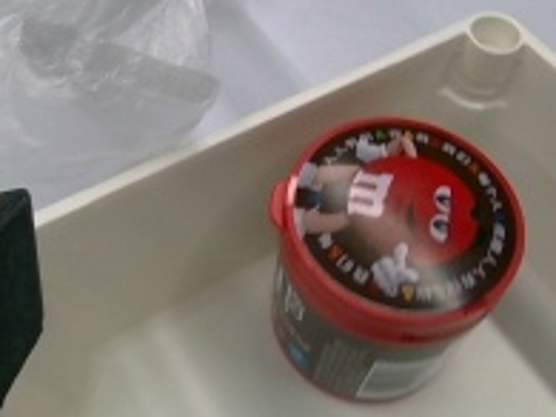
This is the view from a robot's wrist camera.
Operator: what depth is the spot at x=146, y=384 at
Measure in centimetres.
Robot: 21.5 cm
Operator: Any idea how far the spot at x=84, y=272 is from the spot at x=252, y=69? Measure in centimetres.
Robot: 14.8 cm
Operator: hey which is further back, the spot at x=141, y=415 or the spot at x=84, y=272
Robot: The spot at x=141, y=415
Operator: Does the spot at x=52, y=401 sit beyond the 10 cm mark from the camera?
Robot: Yes
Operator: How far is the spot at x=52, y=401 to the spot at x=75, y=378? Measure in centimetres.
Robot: 1.0 cm
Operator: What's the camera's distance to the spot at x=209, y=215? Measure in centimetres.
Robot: 19.7 cm
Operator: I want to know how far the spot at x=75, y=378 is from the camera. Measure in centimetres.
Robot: 21.3 cm
